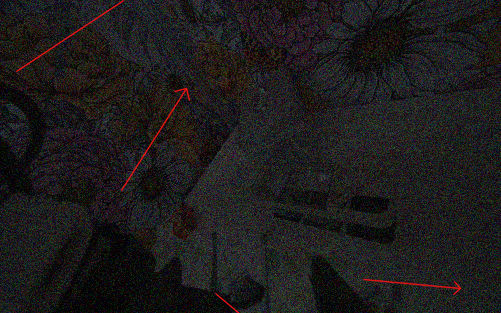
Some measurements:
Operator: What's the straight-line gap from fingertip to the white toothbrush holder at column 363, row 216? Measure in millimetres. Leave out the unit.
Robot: 203
